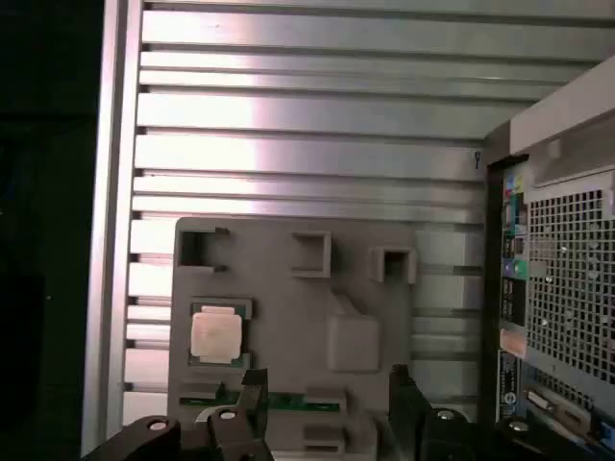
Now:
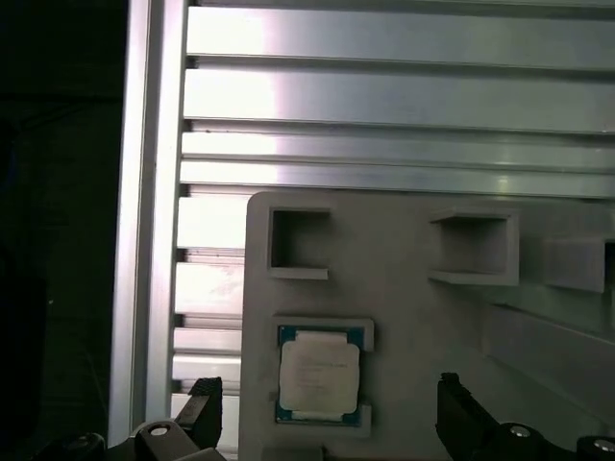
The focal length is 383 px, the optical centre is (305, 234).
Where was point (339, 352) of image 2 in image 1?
[228, 320]
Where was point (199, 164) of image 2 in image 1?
[146, 198]
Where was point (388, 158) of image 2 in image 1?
[269, 195]
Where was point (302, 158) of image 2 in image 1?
[212, 195]
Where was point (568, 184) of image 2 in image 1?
[386, 213]
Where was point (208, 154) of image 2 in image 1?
[151, 192]
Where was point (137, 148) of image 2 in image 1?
[105, 188]
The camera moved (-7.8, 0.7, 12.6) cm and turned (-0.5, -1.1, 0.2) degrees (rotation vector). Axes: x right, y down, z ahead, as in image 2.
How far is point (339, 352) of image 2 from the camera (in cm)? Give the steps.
In image 1: (228, 320)
Lens distortion: small
With the camera's turn undone = (228, 320) rotated by (0.5, 1.1, -0.2) degrees = (236, 316)
Parallax in x = 236 - 339 = -103 px
Pixels from centre = 236 - 305 = -69 px
Depth = (focal length * move right - pixels from centre * move ahead) / parallax = (383 * (-7.8) - (-69) * 12.6) / (-103) = (-2987.4 - (-869.4)) / (-103) = -2118 / (-103) = 20.6 cm
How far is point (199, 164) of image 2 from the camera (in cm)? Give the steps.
In image 1: (146, 198)
Lens distortion: small
With the camera's turn undone = (146, 198) rotated by (0.5, 1.1, -0.2) degrees = (154, 195)
Parallax in x = 154 - 199 = -45 px
Pixels from centre = 154 - 305 = -151 px
Depth = (focal length * move right - pixels from centre * move ahead) / parallax = (383 * (-7.8) - (-151) * 12.6) / (-45) = (-2987.4 - (-1902.6)) / (-45) = -1084.8 / (-45) = 24.1 cm
